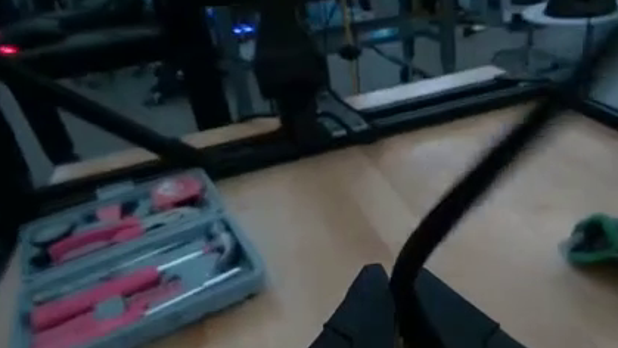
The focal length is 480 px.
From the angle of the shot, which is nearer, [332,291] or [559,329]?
[559,329]

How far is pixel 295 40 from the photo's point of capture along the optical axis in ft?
1.895

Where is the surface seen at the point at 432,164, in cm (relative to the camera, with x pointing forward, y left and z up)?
(58.7, -15.5, 1.2)

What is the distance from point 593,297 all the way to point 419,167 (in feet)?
0.888

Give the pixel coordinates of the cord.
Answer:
(477,177)

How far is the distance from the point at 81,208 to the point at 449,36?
269.6 centimetres

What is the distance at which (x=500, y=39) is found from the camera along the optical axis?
11.464 ft

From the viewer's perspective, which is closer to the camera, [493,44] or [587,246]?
[587,246]

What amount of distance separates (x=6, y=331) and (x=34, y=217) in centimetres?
20.2

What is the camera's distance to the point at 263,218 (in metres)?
0.541

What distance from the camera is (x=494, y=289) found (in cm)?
37.7

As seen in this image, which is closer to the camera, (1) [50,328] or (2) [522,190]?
(1) [50,328]

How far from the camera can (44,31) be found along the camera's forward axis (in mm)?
974

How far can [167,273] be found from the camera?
1.481 ft

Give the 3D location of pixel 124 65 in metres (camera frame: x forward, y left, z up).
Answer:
(0.975, 0.355, 0.209)

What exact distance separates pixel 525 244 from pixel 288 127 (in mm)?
352

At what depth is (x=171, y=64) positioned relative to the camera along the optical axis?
99.7cm

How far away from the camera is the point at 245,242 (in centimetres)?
45.8
